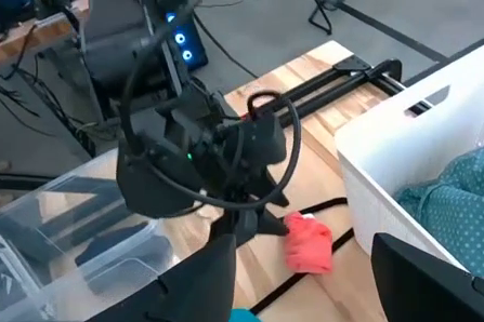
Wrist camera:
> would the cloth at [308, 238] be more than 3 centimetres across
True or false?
True.
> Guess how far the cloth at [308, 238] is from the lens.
Close to 0.522 metres.
